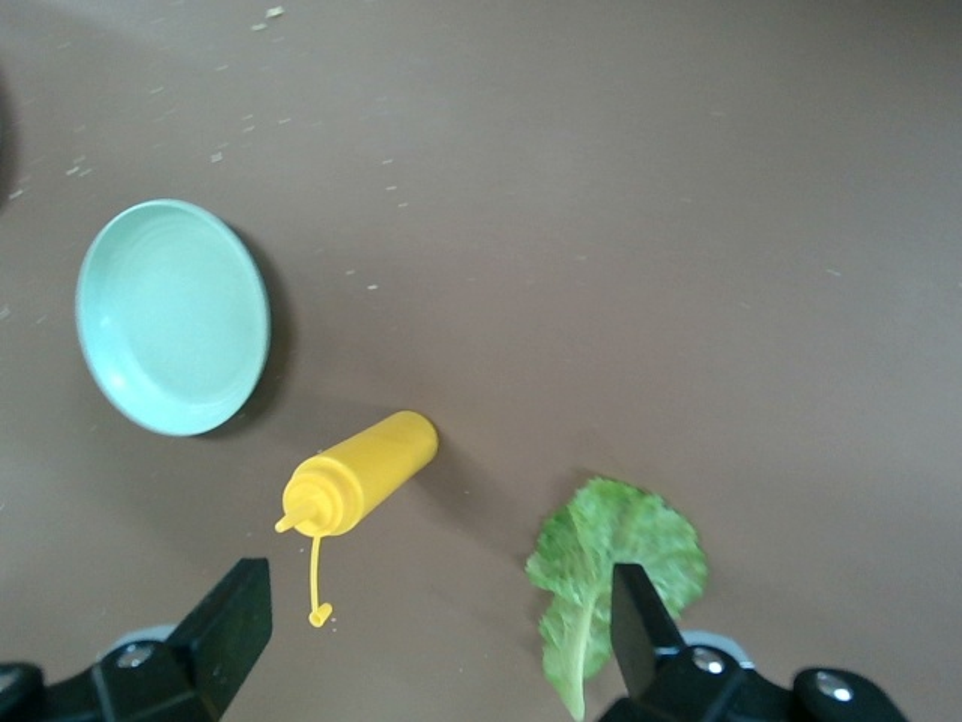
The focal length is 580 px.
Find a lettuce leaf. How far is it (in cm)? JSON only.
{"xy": [612, 522], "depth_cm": 40.8}
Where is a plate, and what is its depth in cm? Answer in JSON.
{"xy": [172, 297], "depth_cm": 51.2}
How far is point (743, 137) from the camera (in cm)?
37.1
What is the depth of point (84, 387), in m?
0.564
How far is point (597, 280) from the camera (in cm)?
40.9
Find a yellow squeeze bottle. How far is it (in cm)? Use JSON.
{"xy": [341, 482], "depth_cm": 32.7}
